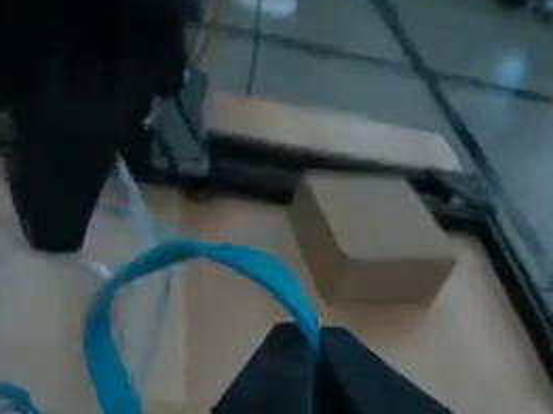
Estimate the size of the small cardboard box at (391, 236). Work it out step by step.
Actual span ≈ 12.3 cm
Edges: (299, 239), (446, 235)
Span in pixels = √((446 - 299)² + (239 - 235)²) = 147 px
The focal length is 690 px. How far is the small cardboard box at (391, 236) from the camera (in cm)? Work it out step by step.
Distance from the camera = focal length · actual span / span in pixels = 690 · 12.3 / 147 = 57.7 cm
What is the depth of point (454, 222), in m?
0.676
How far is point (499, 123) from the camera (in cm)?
287.7
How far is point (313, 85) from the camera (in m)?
2.732
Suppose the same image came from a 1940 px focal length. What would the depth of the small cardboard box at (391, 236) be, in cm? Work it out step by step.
Distance from the camera = focal length · actual span / span in pixels = 1940 · 12.3 / 147 = 162.3 cm
